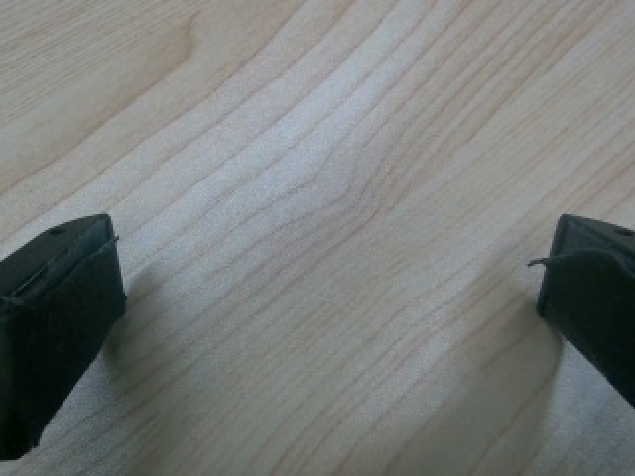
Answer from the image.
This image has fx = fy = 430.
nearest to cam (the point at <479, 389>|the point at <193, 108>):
The point at <479, 389>.
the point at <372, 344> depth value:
3.7 inches.
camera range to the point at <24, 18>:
5.0 inches.
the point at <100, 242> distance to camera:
3.0 inches.
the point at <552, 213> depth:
4.3 inches.
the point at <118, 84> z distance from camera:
4.7 inches.
